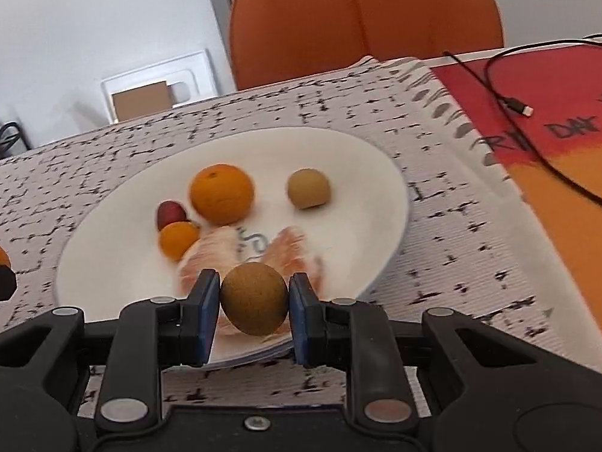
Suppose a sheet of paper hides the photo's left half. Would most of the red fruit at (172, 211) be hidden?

yes

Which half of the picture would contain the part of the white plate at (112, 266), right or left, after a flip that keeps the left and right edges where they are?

left

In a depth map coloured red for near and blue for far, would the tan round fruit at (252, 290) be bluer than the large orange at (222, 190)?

no

